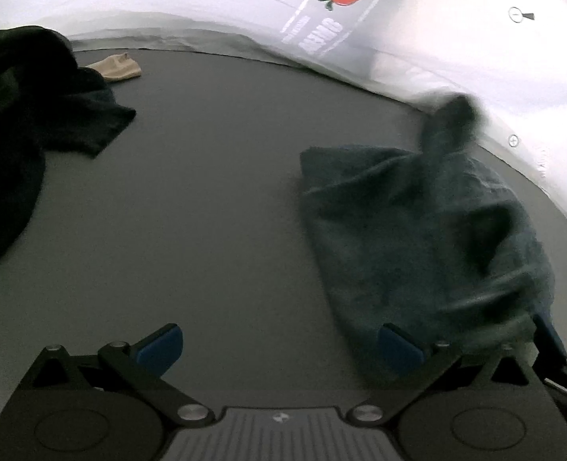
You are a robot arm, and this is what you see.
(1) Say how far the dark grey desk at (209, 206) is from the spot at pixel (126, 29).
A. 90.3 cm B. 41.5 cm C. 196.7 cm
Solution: B
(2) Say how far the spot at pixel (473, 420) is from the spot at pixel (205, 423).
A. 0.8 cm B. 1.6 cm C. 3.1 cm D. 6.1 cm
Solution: D
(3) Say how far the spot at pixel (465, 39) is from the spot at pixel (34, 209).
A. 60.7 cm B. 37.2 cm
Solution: A
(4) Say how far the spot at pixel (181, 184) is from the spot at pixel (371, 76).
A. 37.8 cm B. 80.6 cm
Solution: A
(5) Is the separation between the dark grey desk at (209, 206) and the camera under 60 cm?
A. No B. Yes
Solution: B
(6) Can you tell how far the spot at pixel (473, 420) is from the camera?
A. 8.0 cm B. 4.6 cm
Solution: B
